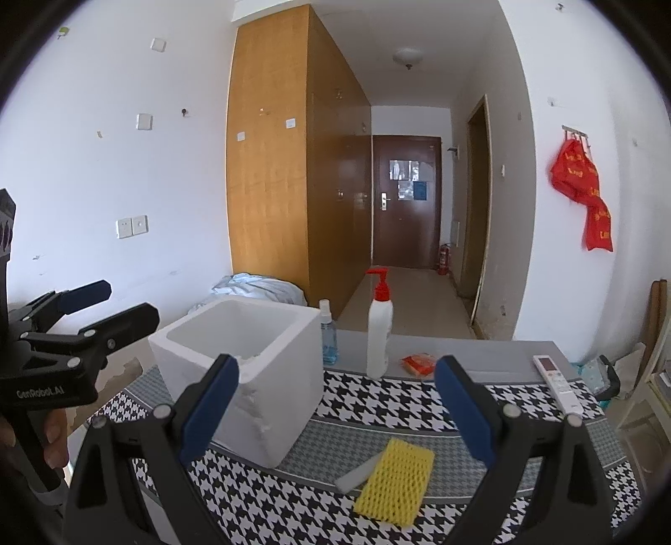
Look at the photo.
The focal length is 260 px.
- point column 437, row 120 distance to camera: 10 ft.
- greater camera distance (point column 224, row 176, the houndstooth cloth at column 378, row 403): Point column 224, row 176.
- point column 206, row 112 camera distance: 4 ft.
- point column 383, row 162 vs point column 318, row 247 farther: Point column 383, row 162.
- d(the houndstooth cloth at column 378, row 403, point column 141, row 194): 4 ft.
